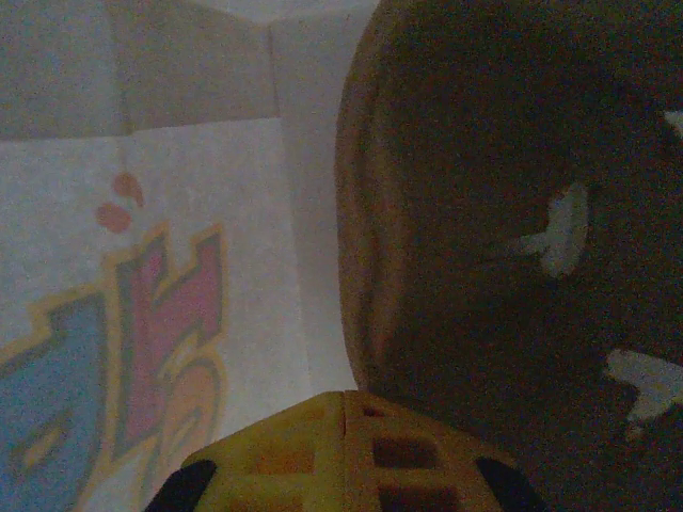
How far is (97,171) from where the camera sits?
0.379ft

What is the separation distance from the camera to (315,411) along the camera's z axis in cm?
8.1

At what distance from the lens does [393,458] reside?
72 millimetres

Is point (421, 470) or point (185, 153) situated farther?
point (185, 153)

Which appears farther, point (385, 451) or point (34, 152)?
point (34, 152)

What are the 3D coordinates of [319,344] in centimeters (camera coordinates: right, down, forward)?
(-0.5, 2.5, 11.9)

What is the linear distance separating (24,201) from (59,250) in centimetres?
1.7

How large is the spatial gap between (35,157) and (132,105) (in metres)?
0.037

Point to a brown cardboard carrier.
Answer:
(502, 213)

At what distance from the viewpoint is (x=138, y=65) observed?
10.2 centimetres

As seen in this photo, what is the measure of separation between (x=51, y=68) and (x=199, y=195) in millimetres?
50

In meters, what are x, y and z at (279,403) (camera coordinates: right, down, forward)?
(-0.018, 0.046, 0.130)

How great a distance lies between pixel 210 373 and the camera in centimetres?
13.2

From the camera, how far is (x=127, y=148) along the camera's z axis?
0.111 metres

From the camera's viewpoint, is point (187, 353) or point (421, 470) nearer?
point (421, 470)

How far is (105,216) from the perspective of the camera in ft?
0.393

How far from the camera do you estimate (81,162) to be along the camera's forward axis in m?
0.116
